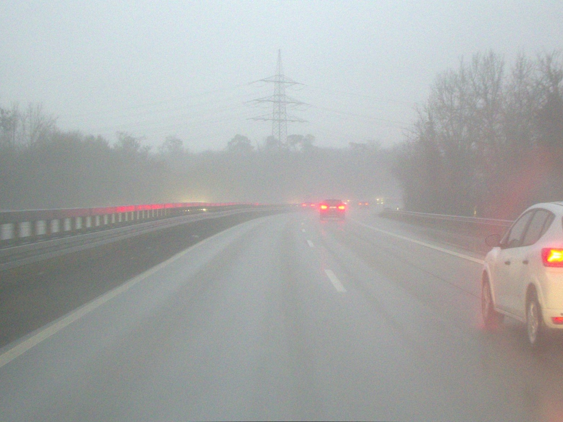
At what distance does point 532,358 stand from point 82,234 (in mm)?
15751

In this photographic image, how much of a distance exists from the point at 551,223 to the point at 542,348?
1163mm

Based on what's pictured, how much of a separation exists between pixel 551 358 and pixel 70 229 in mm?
14694

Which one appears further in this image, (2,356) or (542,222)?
(2,356)

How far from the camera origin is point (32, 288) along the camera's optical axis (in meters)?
18.0

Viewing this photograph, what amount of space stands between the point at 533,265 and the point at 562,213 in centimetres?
180

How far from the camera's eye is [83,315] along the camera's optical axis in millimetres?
14989

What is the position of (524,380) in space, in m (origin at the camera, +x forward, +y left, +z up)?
(10.06, -2.03, -1.40)

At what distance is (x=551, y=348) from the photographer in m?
10.2

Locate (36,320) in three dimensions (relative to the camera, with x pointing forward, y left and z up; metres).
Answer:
(13.97, 2.84, -1.27)

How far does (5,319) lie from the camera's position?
14072 mm

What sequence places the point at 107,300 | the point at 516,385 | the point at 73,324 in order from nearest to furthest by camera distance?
the point at 516,385
the point at 73,324
the point at 107,300

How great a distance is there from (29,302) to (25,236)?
3.14m

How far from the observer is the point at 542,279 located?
38.0 ft

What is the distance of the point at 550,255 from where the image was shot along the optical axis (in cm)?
1170

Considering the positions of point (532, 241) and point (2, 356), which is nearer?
point (532, 241)

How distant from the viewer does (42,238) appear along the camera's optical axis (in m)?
20.8

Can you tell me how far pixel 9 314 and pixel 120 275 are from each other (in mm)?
7029

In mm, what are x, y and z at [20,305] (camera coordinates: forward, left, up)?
(15677, 3384, -1223)

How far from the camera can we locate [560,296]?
402 inches

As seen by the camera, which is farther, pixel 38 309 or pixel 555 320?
pixel 38 309

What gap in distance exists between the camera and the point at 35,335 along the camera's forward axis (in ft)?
42.2

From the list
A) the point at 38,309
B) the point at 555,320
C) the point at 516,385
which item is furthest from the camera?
the point at 38,309
